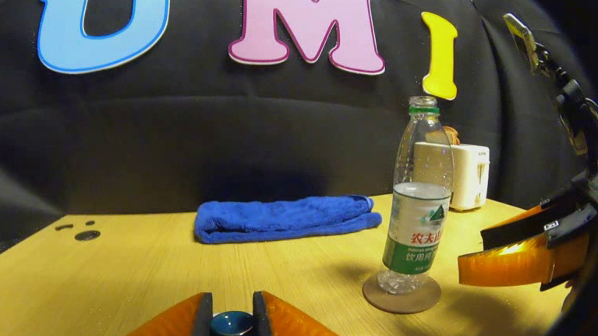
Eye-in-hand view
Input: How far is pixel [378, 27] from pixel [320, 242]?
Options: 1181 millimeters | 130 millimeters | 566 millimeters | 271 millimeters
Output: 566 millimeters
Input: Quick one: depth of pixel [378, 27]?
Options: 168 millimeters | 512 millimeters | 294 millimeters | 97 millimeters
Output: 512 millimeters
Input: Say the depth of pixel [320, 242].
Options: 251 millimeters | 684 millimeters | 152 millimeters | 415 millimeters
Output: 415 millimeters
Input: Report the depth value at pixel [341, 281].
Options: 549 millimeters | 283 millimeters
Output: 283 millimeters
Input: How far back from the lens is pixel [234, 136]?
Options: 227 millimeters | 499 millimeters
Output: 499 millimeters
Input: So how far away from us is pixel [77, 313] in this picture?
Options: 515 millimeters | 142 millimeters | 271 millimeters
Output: 142 millimeters
